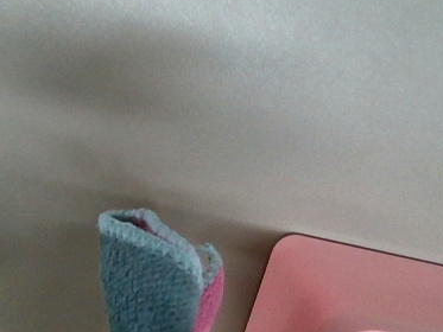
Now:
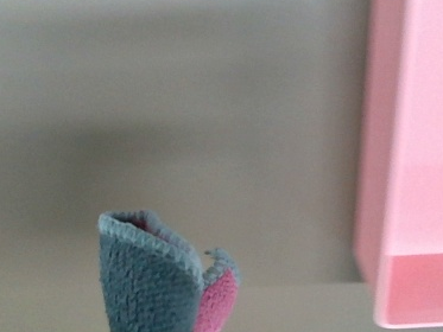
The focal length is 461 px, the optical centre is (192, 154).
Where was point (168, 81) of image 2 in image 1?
out of view
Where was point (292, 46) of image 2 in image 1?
hidden
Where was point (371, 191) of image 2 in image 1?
out of view
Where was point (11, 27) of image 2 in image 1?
out of view
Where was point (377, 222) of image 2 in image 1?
out of view
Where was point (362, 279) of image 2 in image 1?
out of view
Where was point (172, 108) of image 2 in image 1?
out of view
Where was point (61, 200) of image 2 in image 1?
out of view
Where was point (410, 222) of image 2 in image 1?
out of view
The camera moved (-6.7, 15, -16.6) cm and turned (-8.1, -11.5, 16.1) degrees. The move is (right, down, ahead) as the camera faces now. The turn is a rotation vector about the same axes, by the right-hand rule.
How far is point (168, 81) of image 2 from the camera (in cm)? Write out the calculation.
Same point in image 1: out of view, so can't triangulate
Estimated depth ≈ 44.5 cm
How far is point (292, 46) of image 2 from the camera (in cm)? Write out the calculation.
Same point in image 1: hidden, so can't triangulate
Estimated depth ≈ 43.0 cm
